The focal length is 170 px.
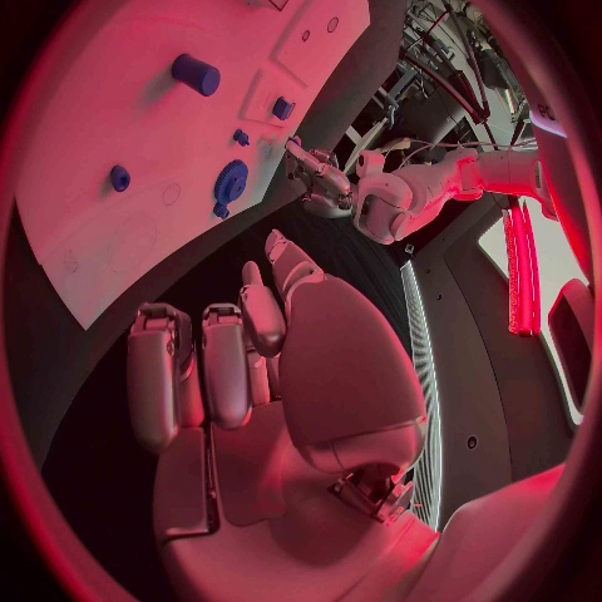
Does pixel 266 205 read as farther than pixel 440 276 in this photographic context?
No

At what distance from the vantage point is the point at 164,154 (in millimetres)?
102

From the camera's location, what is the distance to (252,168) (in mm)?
252

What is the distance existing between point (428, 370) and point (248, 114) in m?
1.939

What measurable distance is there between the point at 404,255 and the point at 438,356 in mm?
1731

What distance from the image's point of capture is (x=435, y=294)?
1759 millimetres

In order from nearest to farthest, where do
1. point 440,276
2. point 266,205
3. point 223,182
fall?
point 223,182 → point 266,205 → point 440,276

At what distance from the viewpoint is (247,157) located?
218mm

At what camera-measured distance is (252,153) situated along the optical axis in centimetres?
22.1

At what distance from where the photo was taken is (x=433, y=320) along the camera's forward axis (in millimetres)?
1596

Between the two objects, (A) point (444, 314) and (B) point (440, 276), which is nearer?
(A) point (444, 314)

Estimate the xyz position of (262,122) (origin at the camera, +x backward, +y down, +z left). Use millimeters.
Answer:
(-182, -199, 47)

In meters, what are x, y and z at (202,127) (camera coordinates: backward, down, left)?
(-0.116, -0.136, 0.092)

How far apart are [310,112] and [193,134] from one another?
0.252 metres

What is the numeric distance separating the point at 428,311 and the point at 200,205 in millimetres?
2360

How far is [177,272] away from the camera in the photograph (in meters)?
0.261

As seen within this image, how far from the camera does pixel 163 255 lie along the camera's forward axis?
0.189 meters
